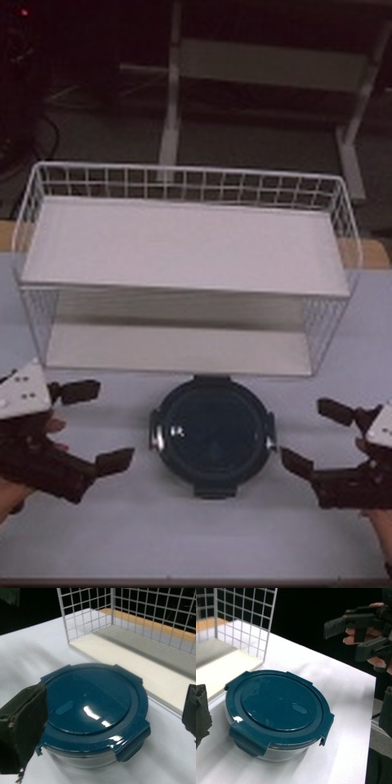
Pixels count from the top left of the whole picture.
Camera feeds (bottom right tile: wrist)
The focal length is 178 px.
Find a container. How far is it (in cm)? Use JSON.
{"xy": [278, 706], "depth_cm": 23.6}
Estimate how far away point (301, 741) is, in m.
0.202
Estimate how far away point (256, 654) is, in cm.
44.4
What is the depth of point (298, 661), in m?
0.488
